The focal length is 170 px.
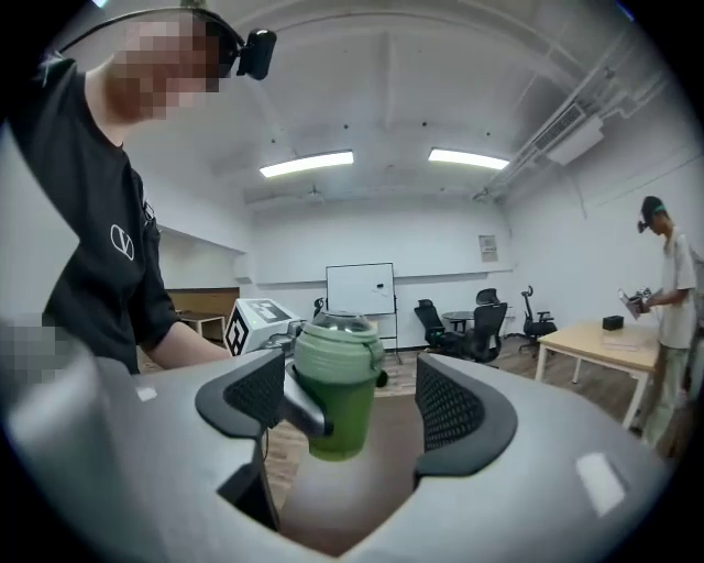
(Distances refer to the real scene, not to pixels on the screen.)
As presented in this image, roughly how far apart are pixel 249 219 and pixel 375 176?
2793mm

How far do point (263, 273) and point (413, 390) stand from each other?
11.206 feet

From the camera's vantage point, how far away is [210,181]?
2.10 metres

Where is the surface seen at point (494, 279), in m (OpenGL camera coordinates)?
(3.083, -0.098, -2.901)

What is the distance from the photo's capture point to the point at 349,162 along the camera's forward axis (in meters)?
1.83

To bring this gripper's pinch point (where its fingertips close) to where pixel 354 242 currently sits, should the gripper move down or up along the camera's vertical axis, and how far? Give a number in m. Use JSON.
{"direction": "up", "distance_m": 0.694}

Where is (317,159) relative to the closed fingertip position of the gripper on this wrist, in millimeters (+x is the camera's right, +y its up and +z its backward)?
(-396, 1452, -1648)

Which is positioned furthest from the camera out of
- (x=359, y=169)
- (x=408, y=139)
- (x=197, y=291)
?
(x=197, y=291)

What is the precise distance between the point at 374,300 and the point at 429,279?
1.18 m

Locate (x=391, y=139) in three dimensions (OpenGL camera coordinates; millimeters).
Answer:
(602, 2030, -2023)

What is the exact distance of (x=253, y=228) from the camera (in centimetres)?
336.9

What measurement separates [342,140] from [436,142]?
4.732ft

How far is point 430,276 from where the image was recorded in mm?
3040

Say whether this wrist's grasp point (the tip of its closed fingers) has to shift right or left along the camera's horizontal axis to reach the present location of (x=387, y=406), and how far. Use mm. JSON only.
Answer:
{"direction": "right", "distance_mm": 180}

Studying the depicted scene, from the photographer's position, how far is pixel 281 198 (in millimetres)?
3086

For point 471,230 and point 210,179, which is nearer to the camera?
point 210,179

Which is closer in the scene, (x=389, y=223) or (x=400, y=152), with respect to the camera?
(x=400, y=152)

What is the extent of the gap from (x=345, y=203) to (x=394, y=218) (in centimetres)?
102.7

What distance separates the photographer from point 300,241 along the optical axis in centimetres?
327.7

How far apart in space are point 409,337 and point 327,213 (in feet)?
9.72

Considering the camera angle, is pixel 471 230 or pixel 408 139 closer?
pixel 408 139

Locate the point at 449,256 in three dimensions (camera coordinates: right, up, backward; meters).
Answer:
(1.965, 0.370, -3.007)

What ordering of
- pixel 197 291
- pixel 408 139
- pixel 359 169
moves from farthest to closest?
pixel 197 291 → pixel 359 169 → pixel 408 139

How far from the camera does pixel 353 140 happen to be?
6.765ft

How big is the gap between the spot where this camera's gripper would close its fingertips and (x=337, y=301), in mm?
2934

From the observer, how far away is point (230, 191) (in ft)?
8.51

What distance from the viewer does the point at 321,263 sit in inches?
126.60
